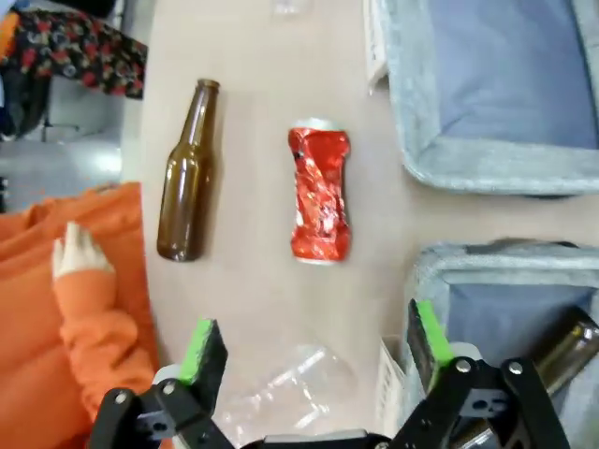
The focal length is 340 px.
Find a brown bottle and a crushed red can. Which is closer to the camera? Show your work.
Brown bottle: at (190, 167), depth ≈ 32.8 cm
Crushed red can: at (319, 145), depth ≈ 28.2 cm
Compare the depths: 28.2 < 32.8
Closer to the camera: crushed red can
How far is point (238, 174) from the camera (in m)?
0.358
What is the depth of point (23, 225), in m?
0.408
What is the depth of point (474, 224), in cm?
28.3
